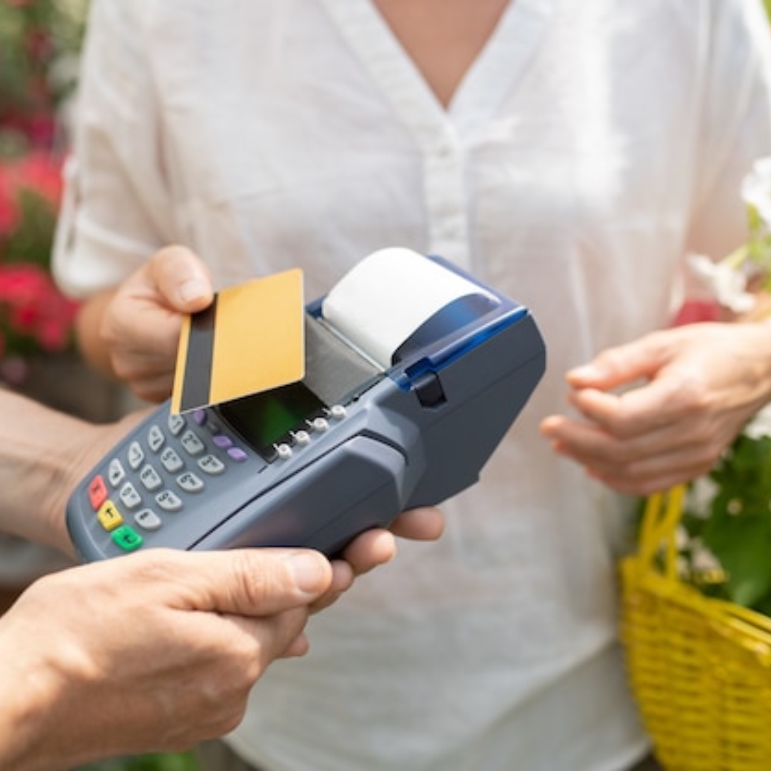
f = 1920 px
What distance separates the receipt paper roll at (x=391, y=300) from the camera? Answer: 73 centimetres
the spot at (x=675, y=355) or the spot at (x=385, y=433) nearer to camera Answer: the spot at (x=385, y=433)
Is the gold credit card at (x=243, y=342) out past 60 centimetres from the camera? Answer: yes
